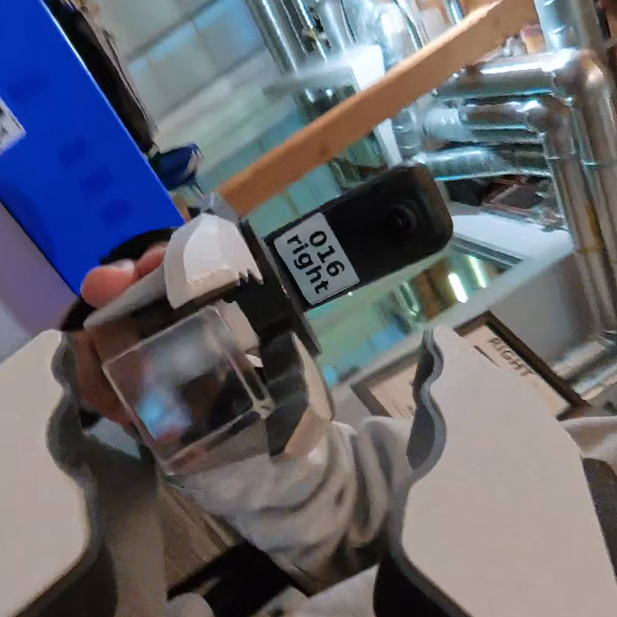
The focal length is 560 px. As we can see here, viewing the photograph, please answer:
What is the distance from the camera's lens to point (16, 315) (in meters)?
0.291

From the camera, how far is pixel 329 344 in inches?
176.02

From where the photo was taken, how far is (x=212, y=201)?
0.208 m

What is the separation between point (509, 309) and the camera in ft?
11.327

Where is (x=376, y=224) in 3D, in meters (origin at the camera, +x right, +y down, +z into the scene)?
(0.030, -0.038, 0.274)

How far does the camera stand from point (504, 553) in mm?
72

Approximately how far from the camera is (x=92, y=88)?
1.246ft

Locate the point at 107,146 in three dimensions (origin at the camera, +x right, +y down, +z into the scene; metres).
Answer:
(-0.141, -0.110, 0.393)

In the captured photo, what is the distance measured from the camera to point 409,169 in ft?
0.860

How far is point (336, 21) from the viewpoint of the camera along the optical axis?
5341 mm

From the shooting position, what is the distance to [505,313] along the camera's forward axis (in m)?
3.453
